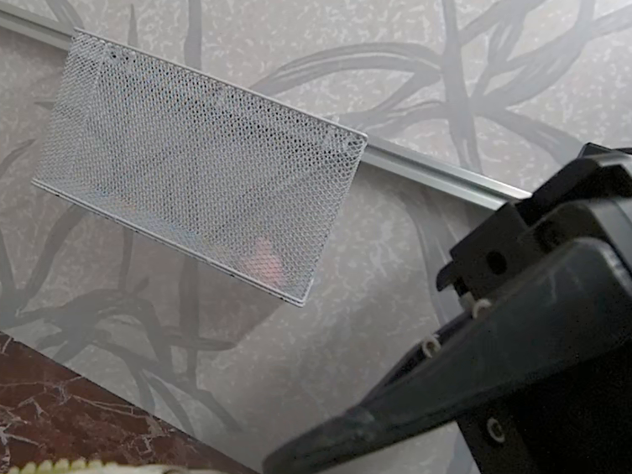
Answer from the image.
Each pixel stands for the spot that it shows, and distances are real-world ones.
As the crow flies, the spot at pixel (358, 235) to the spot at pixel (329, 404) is 20 centimetres.
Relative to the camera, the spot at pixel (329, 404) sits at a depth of 73 centimetres.
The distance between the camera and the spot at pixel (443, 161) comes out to 69 centimetres.
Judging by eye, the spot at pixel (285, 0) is 69 centimetres from the camera.
